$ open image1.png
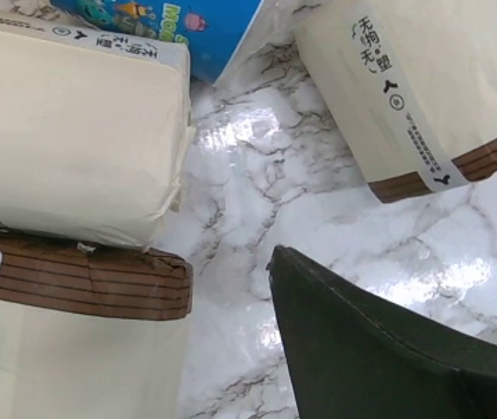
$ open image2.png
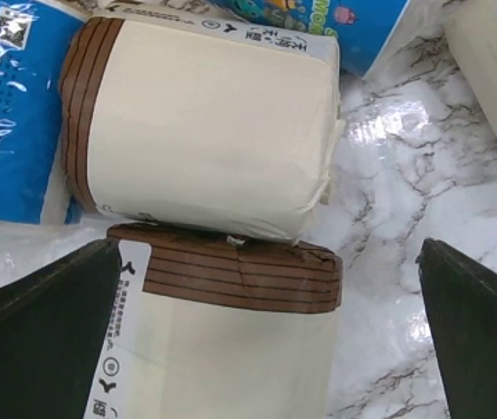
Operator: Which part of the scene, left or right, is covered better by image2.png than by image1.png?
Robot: Left.
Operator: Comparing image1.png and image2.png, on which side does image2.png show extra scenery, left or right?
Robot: Left.
